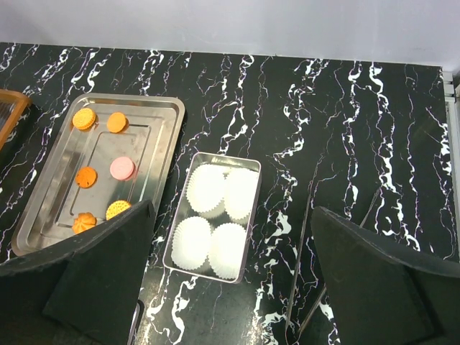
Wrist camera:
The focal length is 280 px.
> Reading the objects left to right like words in a sentence, does the paper cup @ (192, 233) come before or after the orange flower-shaped cookie @ (85, 222)?
after
> Looking from the camera, where would a wedge on the orange flower-shaped cookie @ (85, 222) stop it from drifting sideways into the paper cup, left or right?
right
